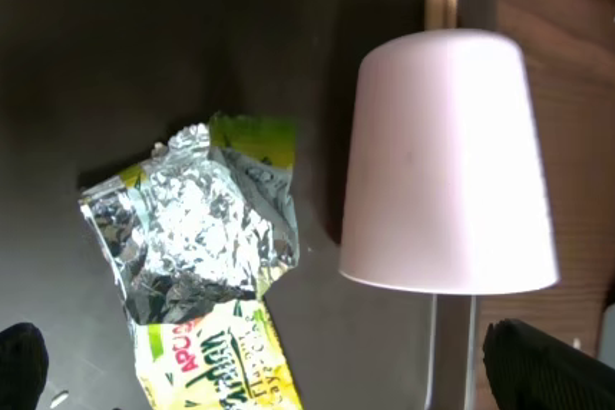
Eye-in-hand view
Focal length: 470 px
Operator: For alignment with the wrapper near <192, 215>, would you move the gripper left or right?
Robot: It's left for the wrapper near <192, 215>.
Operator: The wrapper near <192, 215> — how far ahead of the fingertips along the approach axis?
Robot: The wrapper near <192, 215>: 6.5 centimeters.
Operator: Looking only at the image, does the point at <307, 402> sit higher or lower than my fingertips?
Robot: In the image, the point at <307, 402> appears lower than the fingertips.
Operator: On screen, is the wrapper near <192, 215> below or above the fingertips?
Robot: In the photo, the wrapper near <192, 215> is above the fingertips.
